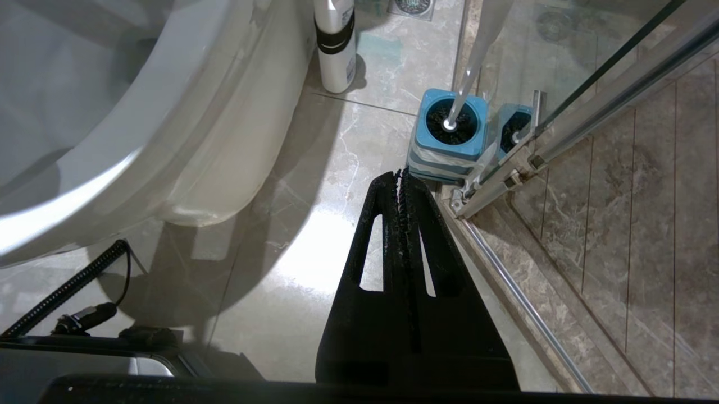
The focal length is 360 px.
| viewer distance to the spot at [105, 366] | 0.354 m |
| the spot at [78, 216] camera range | 0.266 m |
| the spot at [293, 36] range from camera | 0.583 m |
